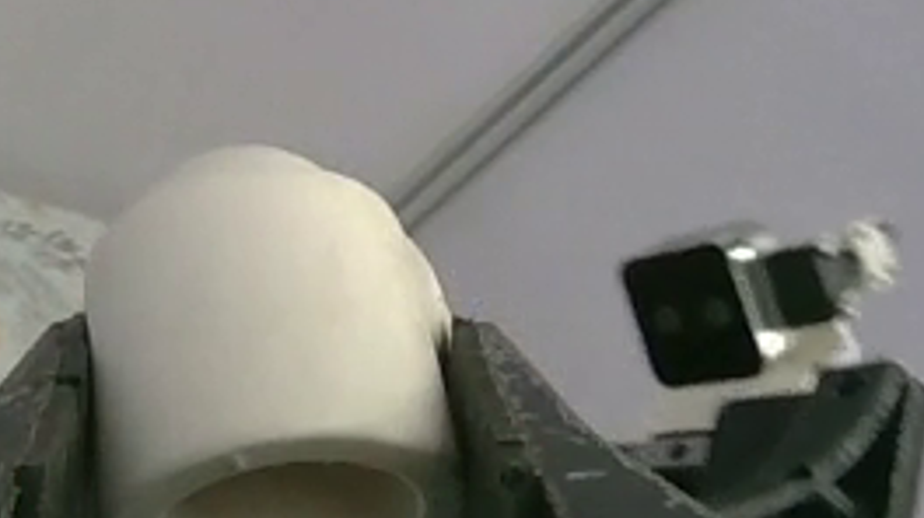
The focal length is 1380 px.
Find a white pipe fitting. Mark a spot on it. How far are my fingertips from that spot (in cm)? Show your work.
Where the fingertips would meet: pixel (289, 367), depth ≈ 14.9 cm
White pipe fitting: pixel (267, 320), depth ≈ 12.5 cm
Forward = object depth - fingertip depth = 12.5 - 14.9 = -2.4 cm
Right of the fingertips ≈ -0.2 cm
Down from the fingertips ≈ -0.7 cm
Distance = √(forward² + right² + down²) = √((-2.4)² + (-0.2)² + (-0.7)²) = 2.5 cm
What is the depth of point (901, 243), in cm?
85.6
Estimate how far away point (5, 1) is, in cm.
76.8
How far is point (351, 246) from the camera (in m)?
0.133
